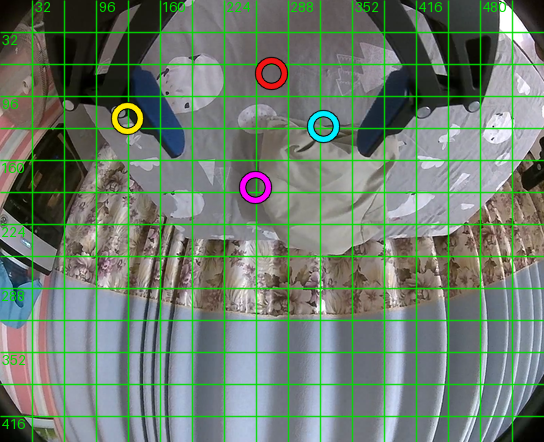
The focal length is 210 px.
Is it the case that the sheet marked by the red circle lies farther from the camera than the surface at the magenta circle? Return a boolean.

False

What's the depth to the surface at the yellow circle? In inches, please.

About 10.6 inches

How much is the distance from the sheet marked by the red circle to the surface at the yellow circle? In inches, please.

About 10.0 inches

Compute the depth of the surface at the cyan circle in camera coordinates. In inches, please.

About 11.7 inches

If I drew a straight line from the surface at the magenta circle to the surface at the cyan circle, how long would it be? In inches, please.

About 7.8 inches

